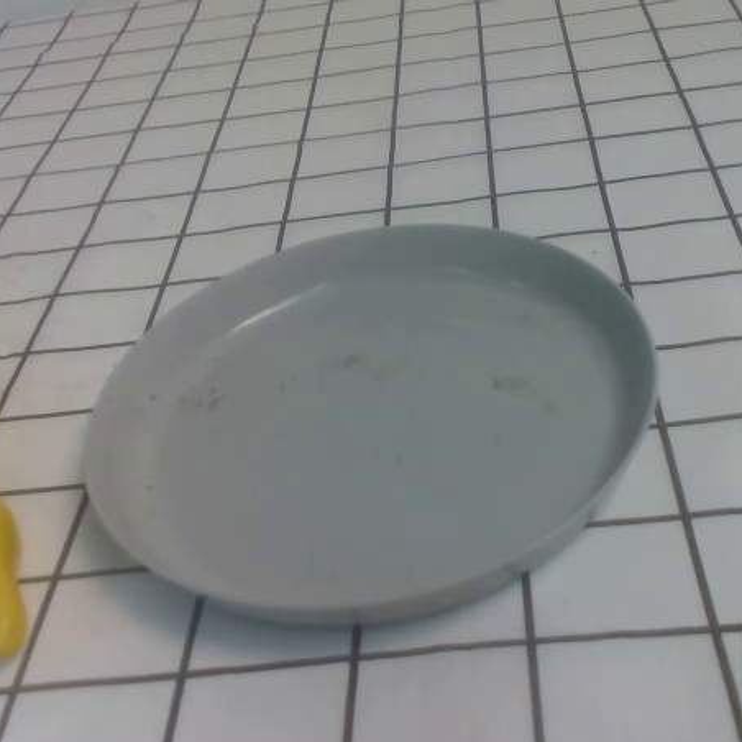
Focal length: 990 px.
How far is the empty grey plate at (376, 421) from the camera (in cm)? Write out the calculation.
Actual size: about 19.7 cm
Edge pixels: (82, 464), (656, 389)
Size in the image = sqrt((656 - 82)^2 + (464 - 389)^2) = 579 px
Distance = focal length * actual size / size in the image = 990 * 19.7 / 579 = 33.7 cm
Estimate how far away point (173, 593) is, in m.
0.323
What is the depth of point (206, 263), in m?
0.480
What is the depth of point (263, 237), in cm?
49.3
